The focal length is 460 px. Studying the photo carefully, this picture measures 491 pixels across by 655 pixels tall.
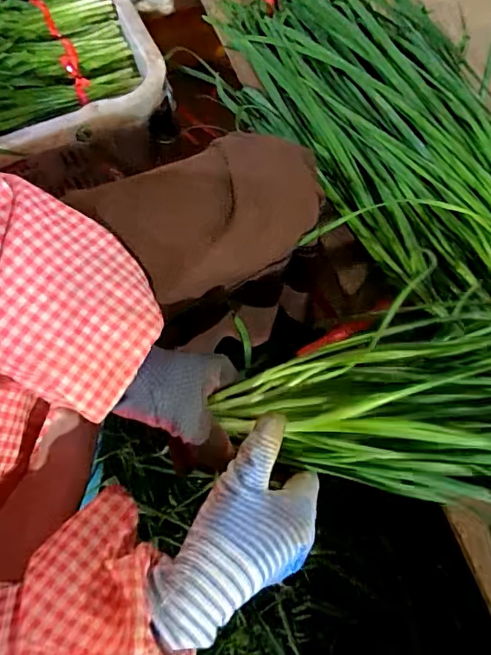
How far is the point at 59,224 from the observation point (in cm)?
34.7

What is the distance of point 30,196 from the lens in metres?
0.343

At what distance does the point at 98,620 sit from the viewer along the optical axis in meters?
0.297

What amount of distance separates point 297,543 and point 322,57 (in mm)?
463

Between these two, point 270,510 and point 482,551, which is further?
point 482,551

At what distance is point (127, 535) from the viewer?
335 mm

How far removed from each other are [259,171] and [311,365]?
0.560 feet

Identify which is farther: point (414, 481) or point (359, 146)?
point (359, 146)

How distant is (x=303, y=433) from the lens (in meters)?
0.363

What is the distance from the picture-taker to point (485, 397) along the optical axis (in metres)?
0.363

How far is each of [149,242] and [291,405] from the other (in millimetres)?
173

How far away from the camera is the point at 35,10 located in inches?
22.78

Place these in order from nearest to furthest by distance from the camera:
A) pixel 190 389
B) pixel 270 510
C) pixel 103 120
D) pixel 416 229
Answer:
pixel 270 510 < pixel 190 389 < pixel 416 229 < pixel 103 120

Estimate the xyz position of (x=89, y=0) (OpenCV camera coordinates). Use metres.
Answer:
(-0.218, -0.457, 0.596)

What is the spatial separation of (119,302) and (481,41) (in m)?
0.606

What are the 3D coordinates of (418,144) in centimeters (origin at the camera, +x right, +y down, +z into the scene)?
(17.5, -18.5, 43.0)

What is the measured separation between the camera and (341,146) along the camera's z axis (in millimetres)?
454

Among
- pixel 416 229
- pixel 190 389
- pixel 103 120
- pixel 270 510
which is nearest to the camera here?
pixel 270 510

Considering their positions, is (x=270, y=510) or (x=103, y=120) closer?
(x=270, y=510)

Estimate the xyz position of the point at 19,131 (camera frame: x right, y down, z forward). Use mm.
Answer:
(-249, -220, 502)

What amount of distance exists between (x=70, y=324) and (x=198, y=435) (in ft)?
0.393

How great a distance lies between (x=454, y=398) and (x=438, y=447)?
3.9 cm

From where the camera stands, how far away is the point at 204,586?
12.00 inches
